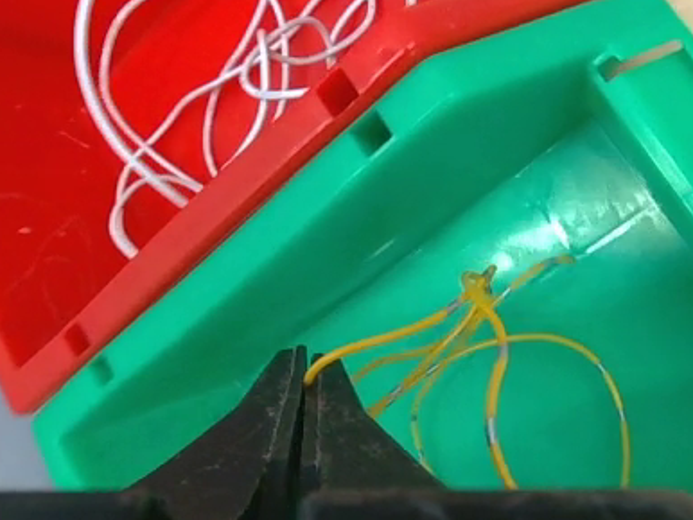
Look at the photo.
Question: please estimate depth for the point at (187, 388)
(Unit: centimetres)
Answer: approx. 19.7 cm

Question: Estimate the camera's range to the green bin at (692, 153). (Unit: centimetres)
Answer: approx. 13.9 cm

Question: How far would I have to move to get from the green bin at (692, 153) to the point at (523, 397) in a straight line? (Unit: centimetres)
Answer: approx. 8.5 cm

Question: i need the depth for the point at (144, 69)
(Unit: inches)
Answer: approx. 9.6 in

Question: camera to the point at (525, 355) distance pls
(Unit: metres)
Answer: approx. 0.196 m

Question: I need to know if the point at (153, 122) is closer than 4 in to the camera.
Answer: no

